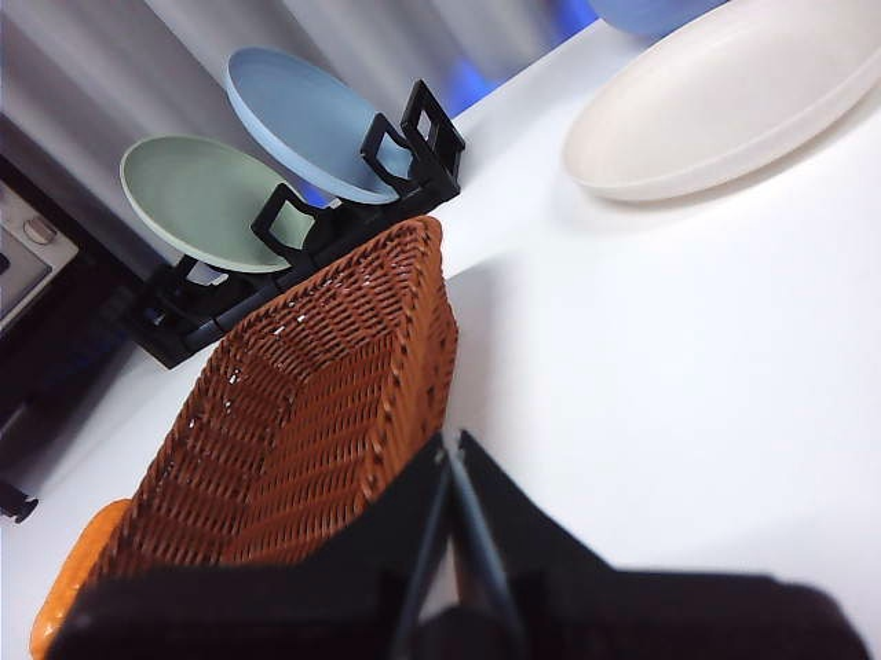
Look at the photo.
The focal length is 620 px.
Q1. Vertically, in the gripper's view, how far is the white plate at (730,96) from the jaws' center line? Report lengths in centimeters. Roughly is fine.
A1. Move 7 cm up.

Q2. Vertically, in the gripper's view, how far is the corn at (62,593) from the jaws' center line? Report lengths in centimeters. Roughly is fine.
A2. Move 20 cm down.

Q3. Is the corn at (62,593) beyond where the jaws end up after a 25 cm advance along their pointing direction? Answer yes or no.
A3. no

Q4. Would the white plate at (730,96) remain out ahead of the end effector after it moves 54 cm forward? Answer yes or no.
A4. no

Q5. Is the white plate at (730,96) right of the gripper or left of it?
A5. Right, no doubt.

